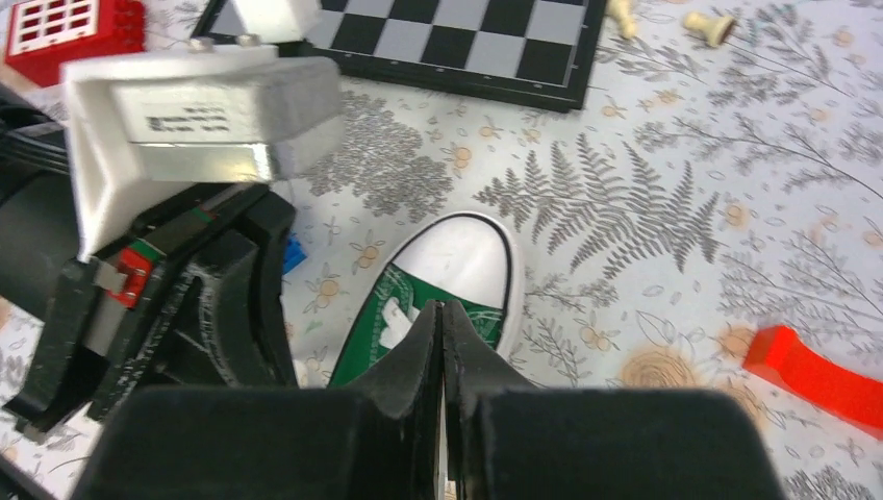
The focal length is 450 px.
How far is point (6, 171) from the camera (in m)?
0.14
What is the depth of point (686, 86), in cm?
31.8
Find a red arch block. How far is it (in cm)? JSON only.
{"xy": [841, 391], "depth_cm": 24.0}
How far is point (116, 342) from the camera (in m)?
0.13
